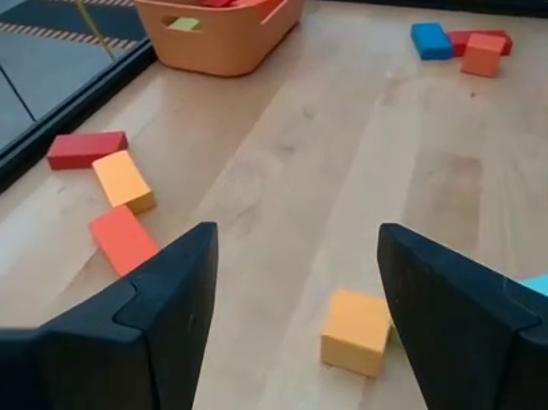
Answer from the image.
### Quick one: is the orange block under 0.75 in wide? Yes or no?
No.

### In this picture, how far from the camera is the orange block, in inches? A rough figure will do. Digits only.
8

